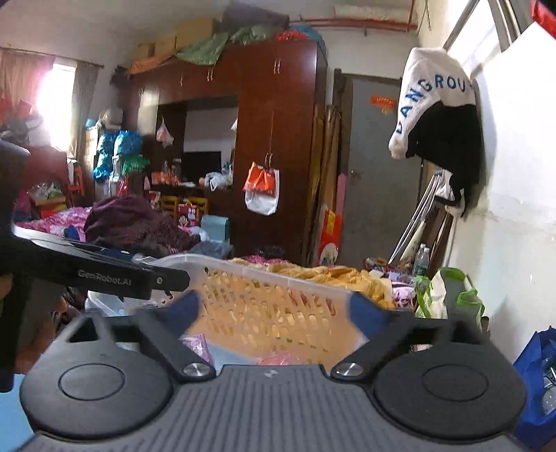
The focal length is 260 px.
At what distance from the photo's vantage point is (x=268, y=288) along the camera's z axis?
0.328m

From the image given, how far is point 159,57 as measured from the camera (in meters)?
2.588

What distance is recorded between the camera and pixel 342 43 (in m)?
2.361

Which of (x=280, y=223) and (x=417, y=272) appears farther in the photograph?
(x=280, y=223)

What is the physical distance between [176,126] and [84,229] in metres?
2.335

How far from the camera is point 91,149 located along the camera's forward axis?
2.764m

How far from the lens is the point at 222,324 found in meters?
0.355

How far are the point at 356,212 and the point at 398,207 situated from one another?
0.448 metres

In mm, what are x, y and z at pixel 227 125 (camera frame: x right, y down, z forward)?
(-575, -1308, 2940)

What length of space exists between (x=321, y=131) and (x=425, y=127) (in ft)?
5.324

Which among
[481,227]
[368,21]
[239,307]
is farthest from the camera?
[368,21]

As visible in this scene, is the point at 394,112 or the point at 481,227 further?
the point at 394,112

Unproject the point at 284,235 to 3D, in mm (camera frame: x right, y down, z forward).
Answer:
(94, 26, 2514)

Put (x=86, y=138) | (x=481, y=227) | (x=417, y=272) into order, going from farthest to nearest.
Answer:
(x=86, y=138)
(x=417, y=272)
(x=481, y=227)

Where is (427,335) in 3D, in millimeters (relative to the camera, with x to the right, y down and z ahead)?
(50, 34, 70)

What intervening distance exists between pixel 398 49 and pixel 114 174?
143.79 inches

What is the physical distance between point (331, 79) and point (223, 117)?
4.528 ft

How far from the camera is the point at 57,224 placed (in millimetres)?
1354

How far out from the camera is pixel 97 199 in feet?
9.272

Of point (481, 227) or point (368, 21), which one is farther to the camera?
point (368, 21)

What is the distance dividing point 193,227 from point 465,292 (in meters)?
2.386

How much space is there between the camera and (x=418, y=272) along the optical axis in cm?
135.2

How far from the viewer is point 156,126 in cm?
283.0
